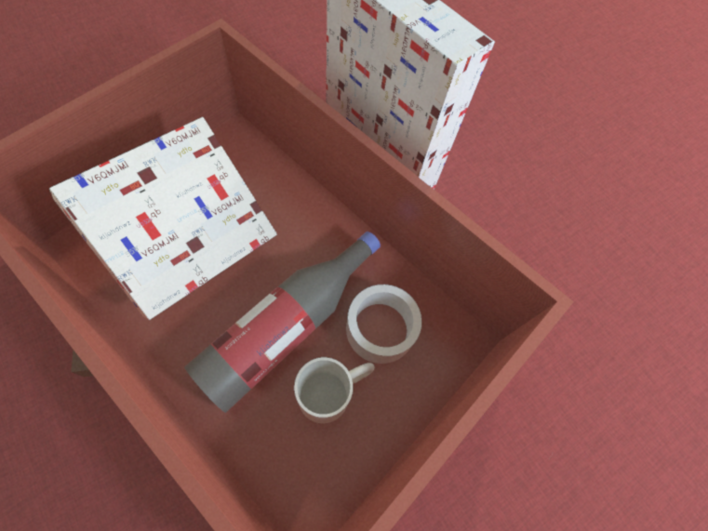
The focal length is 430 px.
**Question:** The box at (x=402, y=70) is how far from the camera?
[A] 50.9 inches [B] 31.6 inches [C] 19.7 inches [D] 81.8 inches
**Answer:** C

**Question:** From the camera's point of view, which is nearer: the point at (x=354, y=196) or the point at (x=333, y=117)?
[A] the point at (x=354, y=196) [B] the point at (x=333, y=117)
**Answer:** B

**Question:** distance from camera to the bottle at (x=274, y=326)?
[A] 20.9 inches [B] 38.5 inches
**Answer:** A

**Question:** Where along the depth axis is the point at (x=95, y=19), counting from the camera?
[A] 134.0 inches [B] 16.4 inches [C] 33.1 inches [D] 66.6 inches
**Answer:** C

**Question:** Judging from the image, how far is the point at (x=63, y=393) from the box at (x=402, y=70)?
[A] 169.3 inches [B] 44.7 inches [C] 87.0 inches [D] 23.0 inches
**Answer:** D

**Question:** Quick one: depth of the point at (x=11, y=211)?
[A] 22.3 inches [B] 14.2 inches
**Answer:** A

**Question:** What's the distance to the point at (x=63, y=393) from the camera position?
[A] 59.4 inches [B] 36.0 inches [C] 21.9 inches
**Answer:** C

